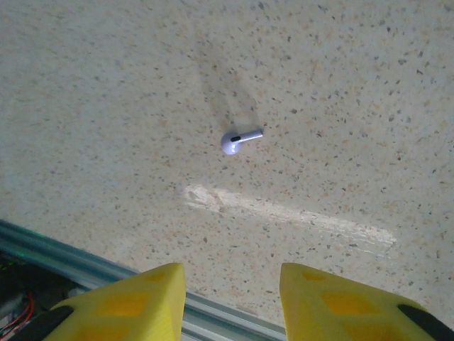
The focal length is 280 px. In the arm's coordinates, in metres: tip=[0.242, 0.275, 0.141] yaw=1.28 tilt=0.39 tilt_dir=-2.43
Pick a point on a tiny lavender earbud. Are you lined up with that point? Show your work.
Tiny lavender earbud: pixel (239, 141)
Where the gripper would land: (288, 177)
Offset right in the picture ≈ -0.034 m
Offset up in the picture ≈ 0.027 m
Picture right, in the arm's axes = (cos(yaw), sin(yaw)) = (cos(1.28), sin(1.28)) = (0.287, 0.958)
Picture up, in the arm's axes = (-sin(yaw), cos(yaw)) = (-0.958, 0.287)
Move = offset right × picture right + offset up × picture up = -0.034 × (0.287, 0.958) + 0.027 × (-0.958, 0.287) = (-0.036, -0.025) m
New position = tip + move = (0.242, 0.275) + (-0.036, -0.025) = (0.206, 0.250) m
Distance to move = √((-0.036)² + (-0.025)²) = 0.044 m
Lined up (within 0.02 m)? 0.044 ≥ 0.02, so no
